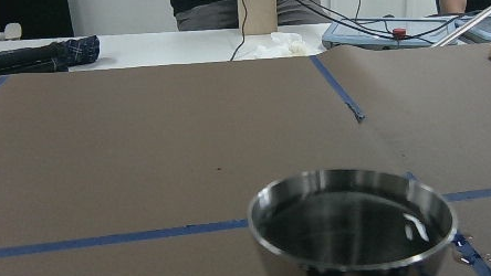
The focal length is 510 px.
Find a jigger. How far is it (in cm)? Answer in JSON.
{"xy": [354, 242], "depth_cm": 14.1}
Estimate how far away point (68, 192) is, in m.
0.390
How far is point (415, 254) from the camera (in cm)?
13.3
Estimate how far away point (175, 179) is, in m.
0.405
